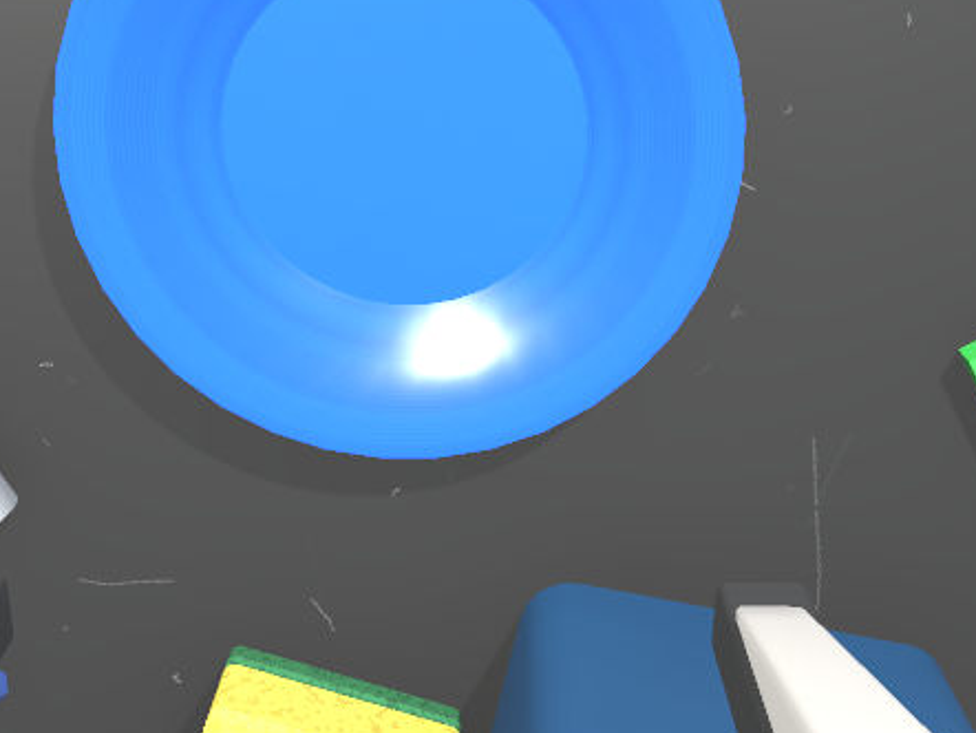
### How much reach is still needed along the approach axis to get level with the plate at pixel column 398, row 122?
15.3 centimeters

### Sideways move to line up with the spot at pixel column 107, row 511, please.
8.1 centimeters to the left

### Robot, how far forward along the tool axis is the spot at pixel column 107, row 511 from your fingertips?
15.8 centimeters

